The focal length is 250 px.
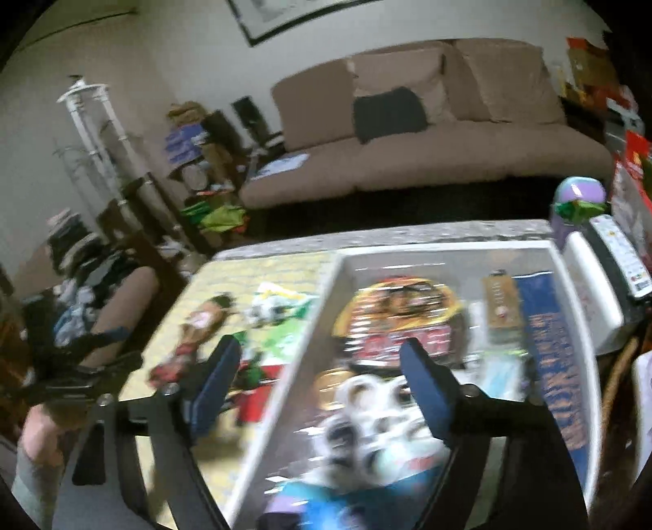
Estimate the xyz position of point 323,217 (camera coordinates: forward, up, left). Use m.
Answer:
(1.122, 0.242, -0.018)

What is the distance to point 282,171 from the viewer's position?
3.843 ft

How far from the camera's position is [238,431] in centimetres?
30.5

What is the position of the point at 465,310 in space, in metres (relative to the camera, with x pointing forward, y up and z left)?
(0.274, -0.049, -0.183)

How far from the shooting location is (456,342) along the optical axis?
0.802 feet

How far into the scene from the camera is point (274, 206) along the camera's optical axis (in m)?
1.168

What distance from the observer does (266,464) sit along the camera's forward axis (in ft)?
0.607

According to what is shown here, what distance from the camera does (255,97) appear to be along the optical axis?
4.798 feet

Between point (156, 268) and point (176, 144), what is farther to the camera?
point (176, 144)

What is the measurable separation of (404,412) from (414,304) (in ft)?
0.490

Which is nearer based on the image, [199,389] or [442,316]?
[199,389]

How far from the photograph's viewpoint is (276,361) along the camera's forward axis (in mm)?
381

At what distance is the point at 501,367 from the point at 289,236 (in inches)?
46.33

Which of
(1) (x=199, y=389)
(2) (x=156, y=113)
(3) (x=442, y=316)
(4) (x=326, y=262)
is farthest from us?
(2) (x=156, y=113)

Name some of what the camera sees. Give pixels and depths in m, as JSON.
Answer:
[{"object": "dark cushion", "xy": [387, 112], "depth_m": 1.044}, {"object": "white bin", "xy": [448, 248], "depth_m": 0.294}]

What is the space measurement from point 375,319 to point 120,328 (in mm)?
351

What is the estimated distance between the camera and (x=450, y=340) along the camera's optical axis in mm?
250

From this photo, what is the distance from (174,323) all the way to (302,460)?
1.659 feet
